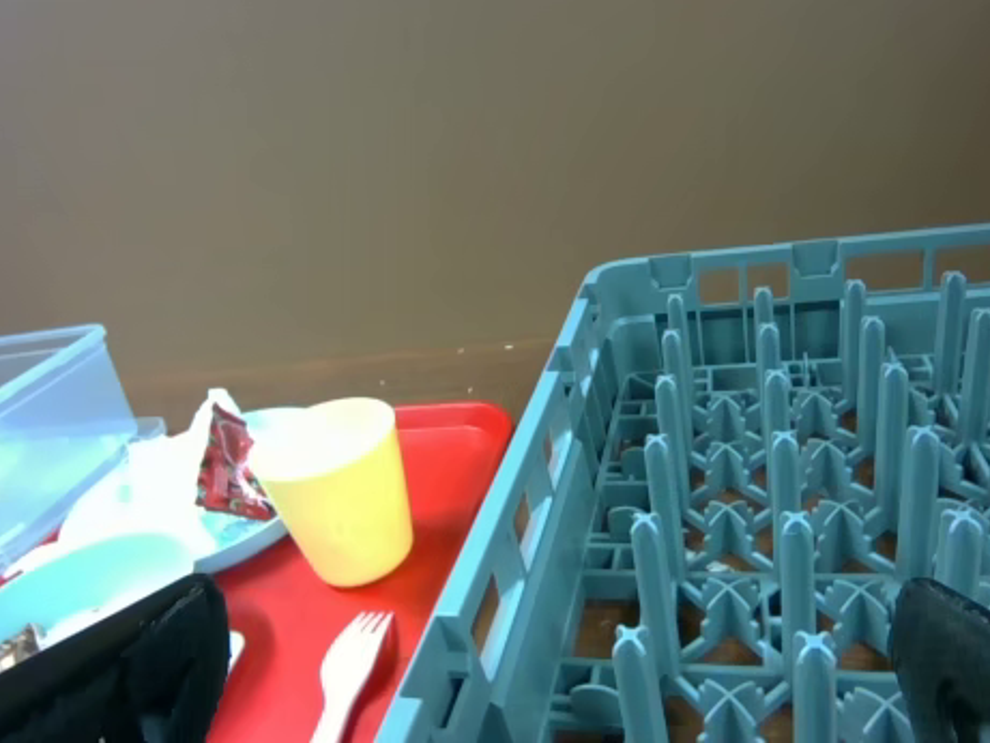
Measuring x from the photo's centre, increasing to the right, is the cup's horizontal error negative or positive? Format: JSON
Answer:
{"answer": "negative"}
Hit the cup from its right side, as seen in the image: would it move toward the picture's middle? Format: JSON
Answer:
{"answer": "no"}
